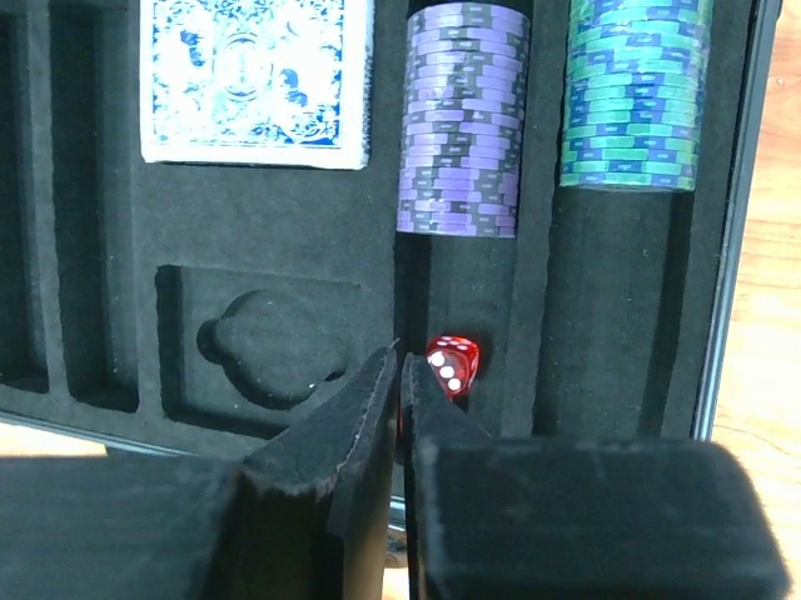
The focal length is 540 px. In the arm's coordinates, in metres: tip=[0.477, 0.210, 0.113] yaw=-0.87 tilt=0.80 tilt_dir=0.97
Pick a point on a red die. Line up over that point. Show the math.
Red die: pixel (453, 353)
Where the gripper would land: (449, 325)
Offset right in the picture ~ 0.006 m
Offset up in the picture ~ -0.007 m
Picture right, in the arm's axes = (cos(yaw), sin(yaw)) = (cos(-0.87), sin(-0.87)) = (0.645, -0.764)
Picture up, in the arm's axes = (-sin(yaw), cos(yaw)) = (0.764, 0.645)
Move = offset right * picture right + offset up * picture up = 0.006 * (0.645, -0.764) + (-0.007) * (0.764, 0.645) = (-0.001, -0.009) m
Target = tip + move = (0.477, 0.210) + (-0.001, -0.009) = (0.476, 0.201) m
Distance to move = sqrt((-0.001)**2 + (-0.009)**2) = 0.009 m
Lined up before moving (within 0.02 m)? 0.009 < 0.02, so yes
